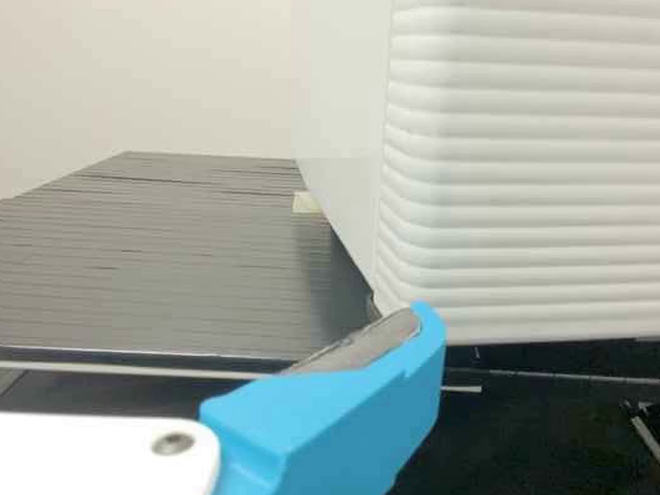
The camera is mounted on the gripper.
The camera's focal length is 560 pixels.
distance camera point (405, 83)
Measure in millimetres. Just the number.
176
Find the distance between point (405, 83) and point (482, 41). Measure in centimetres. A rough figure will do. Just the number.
3
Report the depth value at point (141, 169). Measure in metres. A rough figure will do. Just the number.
0.73
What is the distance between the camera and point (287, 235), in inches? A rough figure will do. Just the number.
18
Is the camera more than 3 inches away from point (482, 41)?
yes
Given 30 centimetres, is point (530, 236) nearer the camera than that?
yes
